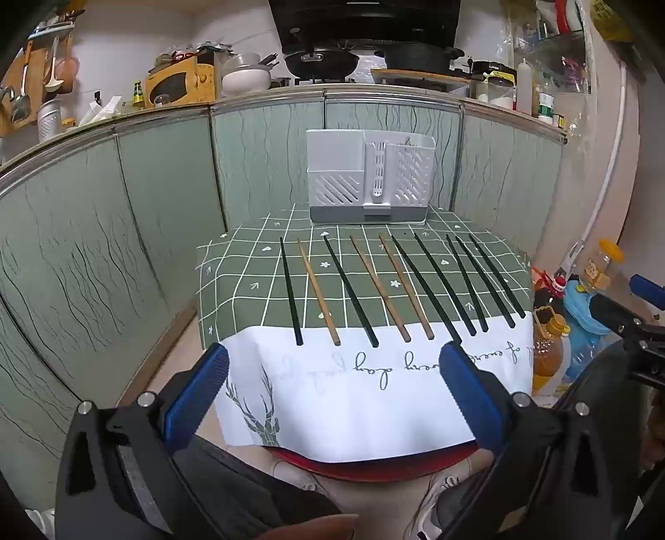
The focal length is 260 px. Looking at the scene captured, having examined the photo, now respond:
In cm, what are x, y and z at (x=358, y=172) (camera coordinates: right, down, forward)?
(4.6, -18.7, 43.4)

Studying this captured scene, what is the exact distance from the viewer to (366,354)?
251 mm

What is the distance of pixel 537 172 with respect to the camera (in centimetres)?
64.2

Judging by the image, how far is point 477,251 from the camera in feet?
1.388

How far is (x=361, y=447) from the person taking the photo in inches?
7.01

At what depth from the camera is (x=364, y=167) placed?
43.6cm

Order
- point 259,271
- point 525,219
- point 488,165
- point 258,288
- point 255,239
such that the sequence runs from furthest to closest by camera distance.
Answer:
1. point 525,219
2. point 488,165
3. point 255,239
4. point 259,271
5. point 258,288

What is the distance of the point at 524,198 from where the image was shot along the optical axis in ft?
2.334

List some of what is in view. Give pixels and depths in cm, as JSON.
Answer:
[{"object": "green checked tablecloth", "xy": [257, 266], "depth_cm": 38.2}, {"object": "utensil holder", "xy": [370, 179], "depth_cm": 45.0}]

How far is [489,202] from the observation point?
2.492ft

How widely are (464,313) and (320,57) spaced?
101.7 centimetres

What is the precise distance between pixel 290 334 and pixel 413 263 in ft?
0.717

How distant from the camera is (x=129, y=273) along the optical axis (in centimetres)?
55.1

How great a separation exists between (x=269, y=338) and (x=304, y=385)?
0.228 ft

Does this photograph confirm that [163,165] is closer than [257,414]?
No

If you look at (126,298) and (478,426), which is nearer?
(478,426)

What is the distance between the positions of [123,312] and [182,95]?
100.9 cm

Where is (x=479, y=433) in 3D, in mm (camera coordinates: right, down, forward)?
(50, 54, 64)
